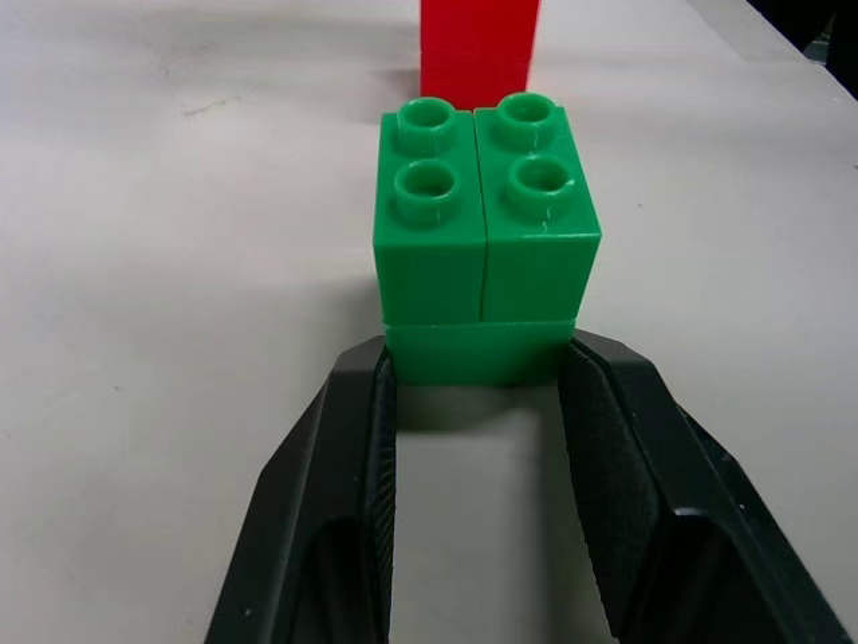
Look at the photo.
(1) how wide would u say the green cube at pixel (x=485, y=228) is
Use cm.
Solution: 3.2 centimetres.
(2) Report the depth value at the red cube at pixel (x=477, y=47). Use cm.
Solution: 13.5 centimetres.
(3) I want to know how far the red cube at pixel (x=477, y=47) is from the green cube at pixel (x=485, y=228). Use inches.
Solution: 3.2 inches.
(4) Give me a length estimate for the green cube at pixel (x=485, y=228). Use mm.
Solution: 48 millimetres.
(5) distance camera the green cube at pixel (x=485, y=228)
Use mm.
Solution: 77 millimetres.
